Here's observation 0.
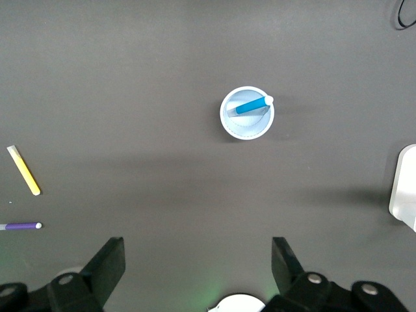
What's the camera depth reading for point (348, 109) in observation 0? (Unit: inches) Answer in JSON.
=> {"result_in": 19.5}
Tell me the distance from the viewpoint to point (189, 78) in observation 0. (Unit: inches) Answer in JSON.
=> {"result_in": 20.1}
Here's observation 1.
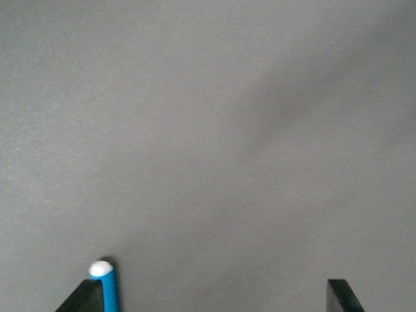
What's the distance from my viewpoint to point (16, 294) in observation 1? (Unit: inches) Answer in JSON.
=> {"result_in": 12.1}
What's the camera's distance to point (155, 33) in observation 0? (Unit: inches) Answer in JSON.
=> {"result_in": 19.4}
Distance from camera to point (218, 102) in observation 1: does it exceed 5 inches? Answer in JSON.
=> {"result": true}
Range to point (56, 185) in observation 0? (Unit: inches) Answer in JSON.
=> {"result_in": 24.5}
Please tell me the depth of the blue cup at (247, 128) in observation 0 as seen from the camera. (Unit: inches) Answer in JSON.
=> {"result_in": 19.5}
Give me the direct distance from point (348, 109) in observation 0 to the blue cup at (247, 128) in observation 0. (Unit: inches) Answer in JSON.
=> {"result_in": 8.1}
